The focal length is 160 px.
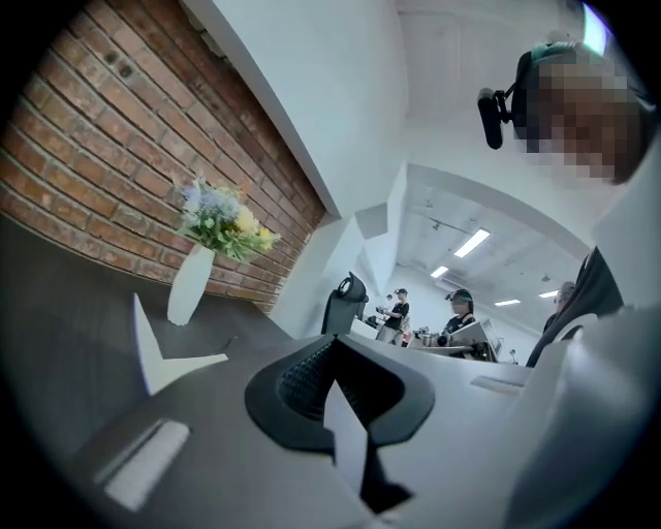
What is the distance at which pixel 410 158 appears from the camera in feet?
3.37

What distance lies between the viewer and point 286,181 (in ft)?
2.14

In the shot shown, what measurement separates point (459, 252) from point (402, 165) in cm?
302.4

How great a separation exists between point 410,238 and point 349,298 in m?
3.52

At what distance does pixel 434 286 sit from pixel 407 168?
4230mm

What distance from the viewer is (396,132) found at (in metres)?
1.12

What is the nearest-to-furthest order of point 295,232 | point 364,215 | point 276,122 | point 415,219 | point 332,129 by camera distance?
point 276,122 → point 332,129 → point 295,232 → point 364,215 → point 415,219

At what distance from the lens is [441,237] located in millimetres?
2993

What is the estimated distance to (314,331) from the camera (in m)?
1.04

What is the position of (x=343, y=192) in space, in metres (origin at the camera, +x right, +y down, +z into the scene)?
(0.068, -0.383, 0.825)

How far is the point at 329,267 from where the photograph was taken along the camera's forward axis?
0.93 meters

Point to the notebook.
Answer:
(154, 367)

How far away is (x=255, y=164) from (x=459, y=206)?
2.90 m

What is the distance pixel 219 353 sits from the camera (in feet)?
0.96

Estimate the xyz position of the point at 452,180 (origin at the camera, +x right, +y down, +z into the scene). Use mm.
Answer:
(920, -616, 927)

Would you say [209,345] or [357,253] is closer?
[209,345]

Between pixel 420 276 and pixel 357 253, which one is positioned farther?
pixel 420 276

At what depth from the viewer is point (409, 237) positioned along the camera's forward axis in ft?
12.19
